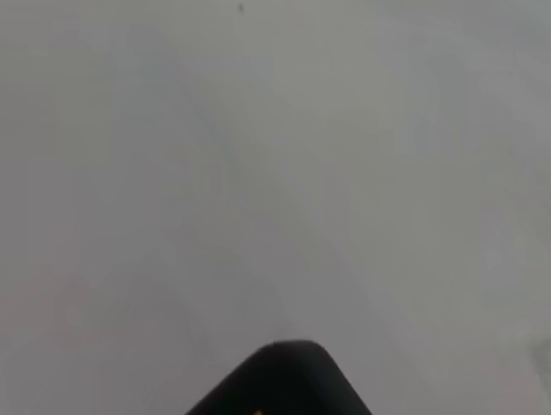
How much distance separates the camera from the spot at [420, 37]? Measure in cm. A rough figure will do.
About 52 cm.
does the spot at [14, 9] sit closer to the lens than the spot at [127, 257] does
No.
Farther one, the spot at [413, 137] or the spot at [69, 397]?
The spot at [413, 137].
